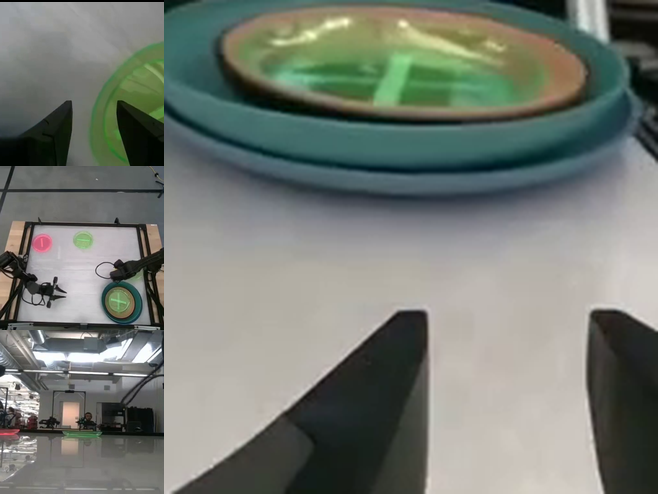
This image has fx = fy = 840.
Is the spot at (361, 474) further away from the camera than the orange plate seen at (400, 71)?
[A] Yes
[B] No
B
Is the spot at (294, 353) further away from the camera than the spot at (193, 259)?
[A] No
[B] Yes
A
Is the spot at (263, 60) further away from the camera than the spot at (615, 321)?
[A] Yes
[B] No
A
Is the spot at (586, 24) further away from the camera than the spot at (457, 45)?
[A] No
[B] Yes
B
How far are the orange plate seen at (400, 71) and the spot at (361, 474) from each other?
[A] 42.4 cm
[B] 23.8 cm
A
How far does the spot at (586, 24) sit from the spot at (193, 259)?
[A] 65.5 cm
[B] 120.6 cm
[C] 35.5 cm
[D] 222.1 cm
C
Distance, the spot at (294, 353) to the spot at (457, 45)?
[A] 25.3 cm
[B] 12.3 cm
A
